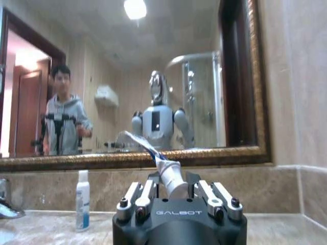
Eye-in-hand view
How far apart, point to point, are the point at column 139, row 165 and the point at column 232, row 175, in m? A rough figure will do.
0.35 m.
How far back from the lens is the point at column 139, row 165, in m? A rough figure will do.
0.67 m.
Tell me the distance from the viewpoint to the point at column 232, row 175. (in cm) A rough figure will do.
60 cm.
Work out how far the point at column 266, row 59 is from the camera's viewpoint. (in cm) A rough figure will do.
64 cm.
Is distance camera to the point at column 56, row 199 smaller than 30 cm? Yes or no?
No.
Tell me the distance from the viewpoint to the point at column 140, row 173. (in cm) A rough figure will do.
66 cm.
